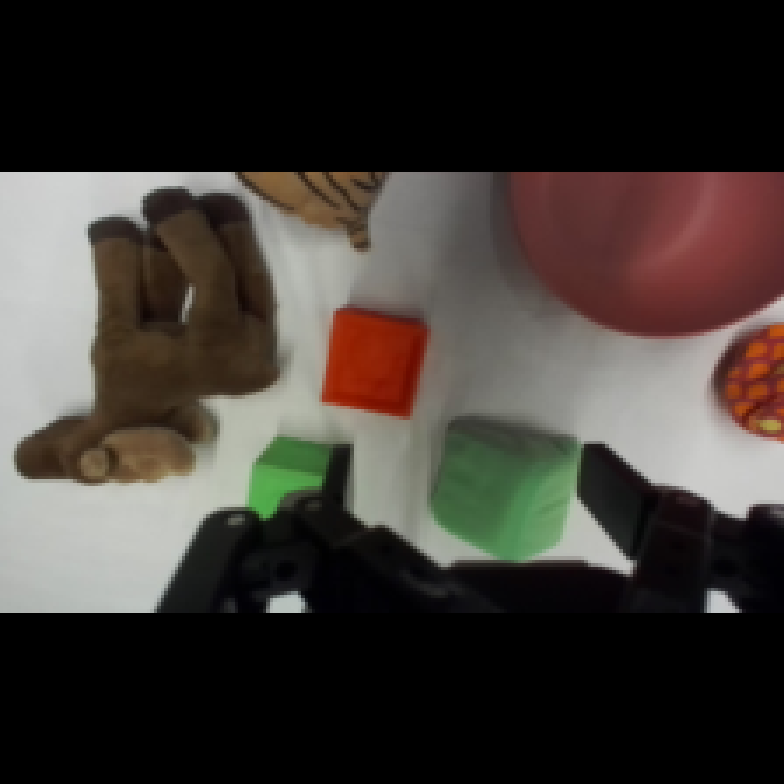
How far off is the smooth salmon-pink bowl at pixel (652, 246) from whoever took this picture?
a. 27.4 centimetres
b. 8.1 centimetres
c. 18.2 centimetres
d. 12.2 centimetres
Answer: a.
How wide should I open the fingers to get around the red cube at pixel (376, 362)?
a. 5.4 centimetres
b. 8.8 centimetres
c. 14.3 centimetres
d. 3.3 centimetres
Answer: a.
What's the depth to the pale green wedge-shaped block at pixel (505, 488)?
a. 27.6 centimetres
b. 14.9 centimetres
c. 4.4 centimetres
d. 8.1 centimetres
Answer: a.
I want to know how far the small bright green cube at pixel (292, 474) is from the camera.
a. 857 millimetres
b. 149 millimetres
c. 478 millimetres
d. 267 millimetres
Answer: d.
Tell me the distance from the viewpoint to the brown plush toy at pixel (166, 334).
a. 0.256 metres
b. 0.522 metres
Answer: a.
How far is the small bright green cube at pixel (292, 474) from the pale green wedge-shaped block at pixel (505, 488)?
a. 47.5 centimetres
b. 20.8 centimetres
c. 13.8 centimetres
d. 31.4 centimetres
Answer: c.
